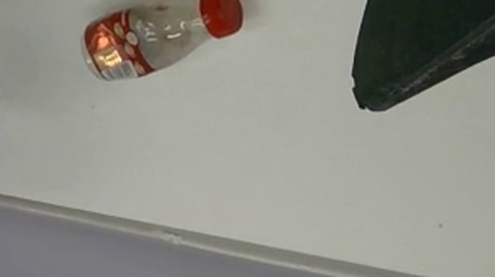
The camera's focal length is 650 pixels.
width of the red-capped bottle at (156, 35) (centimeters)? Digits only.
5
